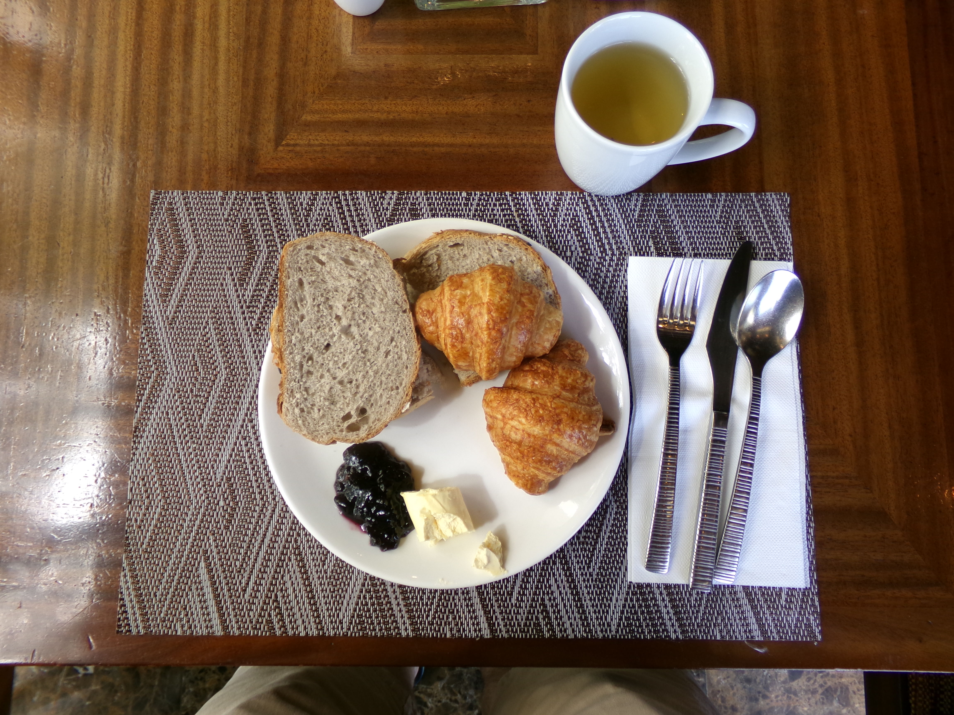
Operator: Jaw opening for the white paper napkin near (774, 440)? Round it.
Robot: About 12 centimetres.
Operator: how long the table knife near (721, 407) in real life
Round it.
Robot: About 23 centimetres.
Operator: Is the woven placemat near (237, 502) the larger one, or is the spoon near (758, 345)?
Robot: The woven placemat.
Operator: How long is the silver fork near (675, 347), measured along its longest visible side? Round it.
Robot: About 21 centimetres.
